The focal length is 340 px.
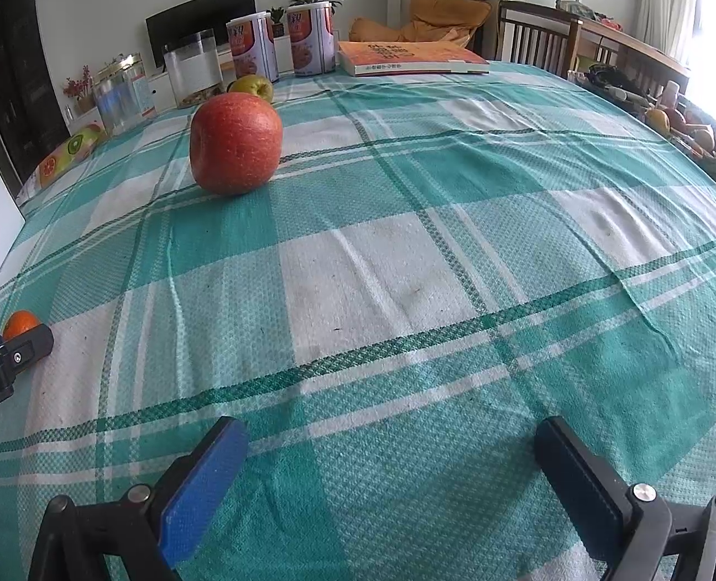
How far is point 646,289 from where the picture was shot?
13.4cm

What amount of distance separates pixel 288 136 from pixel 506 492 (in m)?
0.289

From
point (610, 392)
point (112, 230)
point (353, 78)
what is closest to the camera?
point (610, 392)

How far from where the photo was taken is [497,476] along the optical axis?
0.091 m

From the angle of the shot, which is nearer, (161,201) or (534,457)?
(534,457)

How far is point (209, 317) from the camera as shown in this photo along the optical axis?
0.473ft

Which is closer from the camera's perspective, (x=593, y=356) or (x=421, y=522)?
(x=421, y=522)

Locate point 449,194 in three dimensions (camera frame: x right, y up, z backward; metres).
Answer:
(0.054, 0.058, -0.193)

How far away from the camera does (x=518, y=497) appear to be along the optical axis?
0.279 feet

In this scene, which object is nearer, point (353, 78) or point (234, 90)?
point (234, 90)

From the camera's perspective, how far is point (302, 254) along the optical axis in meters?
0.166

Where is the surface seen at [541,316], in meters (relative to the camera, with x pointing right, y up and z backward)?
(0.078, -0.010, -0.131)

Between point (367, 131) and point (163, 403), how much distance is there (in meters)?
0.242

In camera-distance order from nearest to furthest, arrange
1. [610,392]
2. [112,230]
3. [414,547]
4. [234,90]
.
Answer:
[414,547], [610,392], [112,230], [234,90]

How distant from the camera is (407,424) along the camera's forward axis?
10.7 cm

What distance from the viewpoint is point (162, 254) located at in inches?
7.15

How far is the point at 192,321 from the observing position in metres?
0.144

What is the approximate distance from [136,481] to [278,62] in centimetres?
55.7

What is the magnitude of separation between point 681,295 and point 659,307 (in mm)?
29

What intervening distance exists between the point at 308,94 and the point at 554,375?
0.388m

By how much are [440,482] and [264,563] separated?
6.3 centimetres

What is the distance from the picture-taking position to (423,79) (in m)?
0.377

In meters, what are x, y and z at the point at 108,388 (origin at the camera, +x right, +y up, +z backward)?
(-0.119, -0.042, -0.123)
